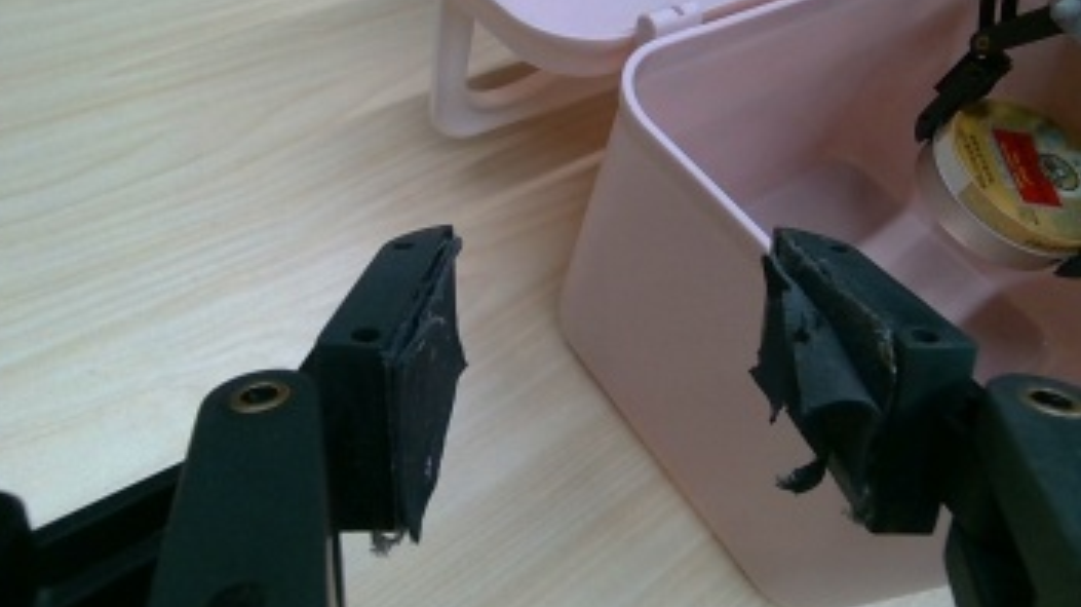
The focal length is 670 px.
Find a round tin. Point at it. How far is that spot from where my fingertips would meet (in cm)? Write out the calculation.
Where the fingertips would meet: at (614, 291), depth ~ 11.4 cm
Round tin: at (1017, 189), depth ~ 24.9 cm
Ahead = object depth - fingertip depth = 24.9 - 11.4 = 13.5 cm
Right of the fingertips ~ 16.3 cm
Down from the fingertips ~ -2.9 cm
Distance = sqrt(ahead**2 + right**2 + down**2) = sqrt(13.5**2 + 16.3**2 + (-2.9)**2) = 21.4 cm
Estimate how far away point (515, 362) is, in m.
0.265
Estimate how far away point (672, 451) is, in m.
0.233
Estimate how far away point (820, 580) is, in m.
0.196
